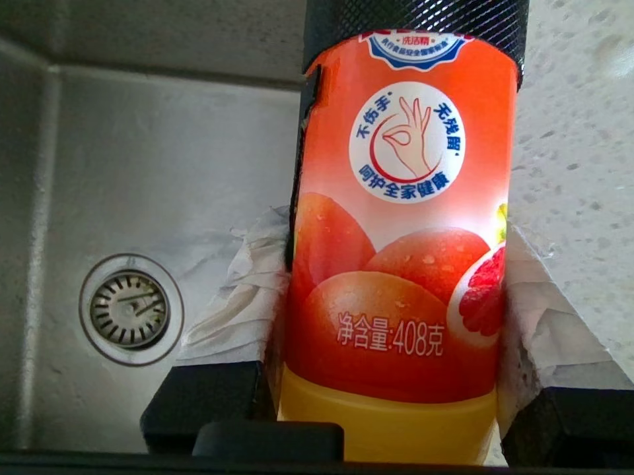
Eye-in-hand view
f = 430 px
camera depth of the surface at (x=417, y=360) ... 9.2 cm
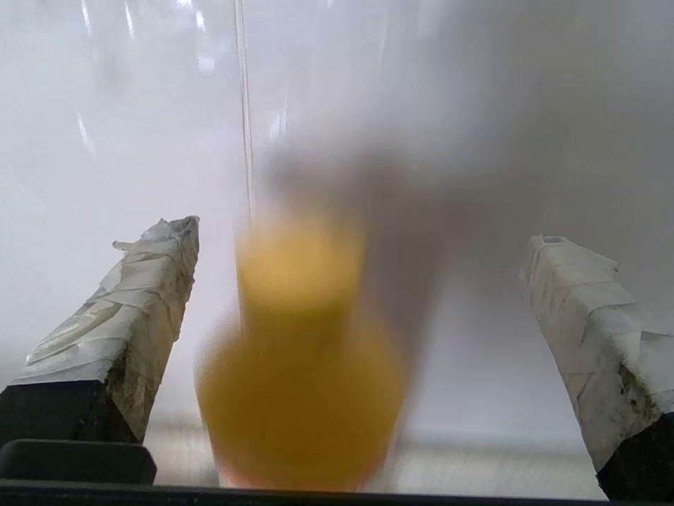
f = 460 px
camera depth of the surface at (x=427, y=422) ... 29.4 cm
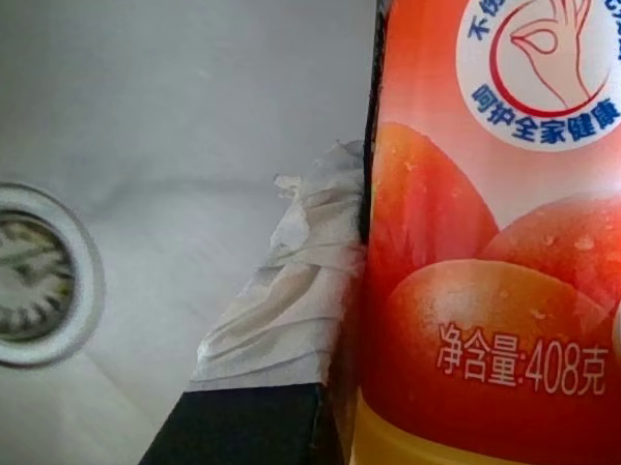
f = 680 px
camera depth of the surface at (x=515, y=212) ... 8.9 cm
